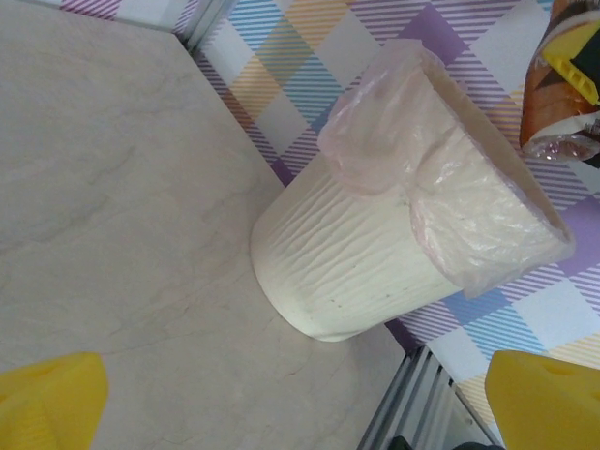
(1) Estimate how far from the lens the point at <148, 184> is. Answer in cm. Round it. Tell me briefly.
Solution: Roughly 46 cm from the viewpoint.
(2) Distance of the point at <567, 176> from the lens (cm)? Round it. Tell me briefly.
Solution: Estimated at 52 cm.
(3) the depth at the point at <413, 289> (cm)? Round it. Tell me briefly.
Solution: Its depth is about 40 cm.
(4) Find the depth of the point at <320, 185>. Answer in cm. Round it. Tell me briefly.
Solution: Estimated at 42 cm.
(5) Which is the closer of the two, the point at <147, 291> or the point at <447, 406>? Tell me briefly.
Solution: The point at <147, 291>, by the look of it.
